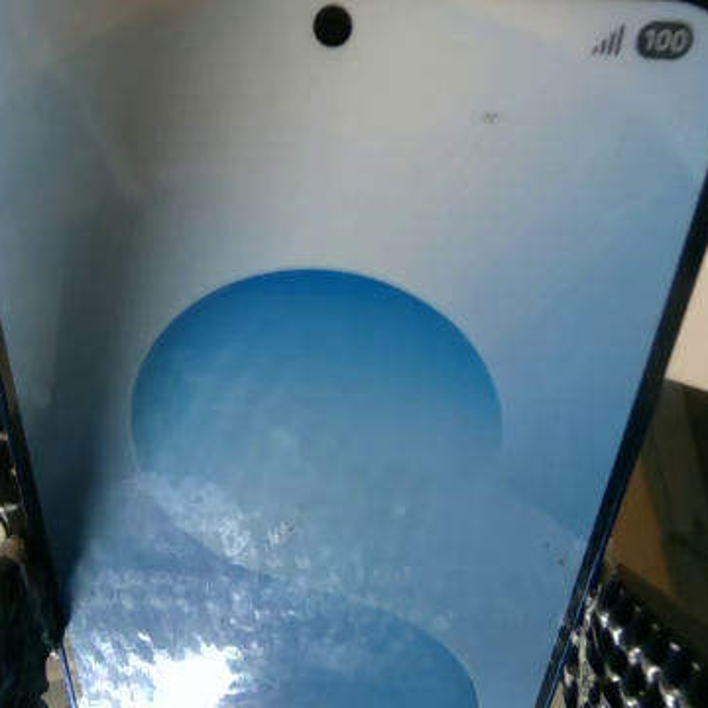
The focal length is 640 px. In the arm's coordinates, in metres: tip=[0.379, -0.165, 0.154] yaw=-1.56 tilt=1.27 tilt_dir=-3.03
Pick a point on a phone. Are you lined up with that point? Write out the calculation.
Phone: pixel (339, 215)
Spot straight below the gripper: (309, 580)
Error right in the image: about 0.018 m
Error up in the image: about 0.026 m
Image right, in the arm's axes = (cos(yaw), sin(yaw)) = (cos(-1.56), sin(-1.56)) = (0.011, -1.000)
Image up, in the arm's axes = (-sin(yaw), cos(yaw)) = (1.000, 0.011)
Move = error right * image right + error up * image up = 0.018 * (0.011, -1.000) + 0.026 * (1.000, 0.011) = (0.026, -0.018) m
Goal = tip + move = (0.379, -0.165) + (0.026, -0.018) = (0.405, -0.183) m
Length of the move = sqrt(0.026^2 + (-0.018)^2) = 0.032 m
Lined up (within 0.02 m)? 0.032 >= 0.02, so no
